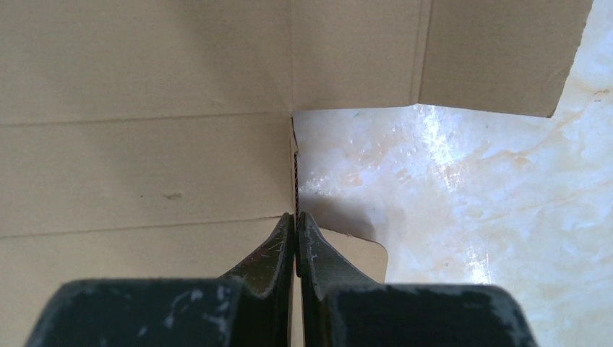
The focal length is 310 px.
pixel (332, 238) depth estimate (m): 0.197
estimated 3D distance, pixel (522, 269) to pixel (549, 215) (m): 0.040
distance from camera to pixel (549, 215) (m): 0.184
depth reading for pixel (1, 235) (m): 0.181
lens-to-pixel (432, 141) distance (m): 0.175
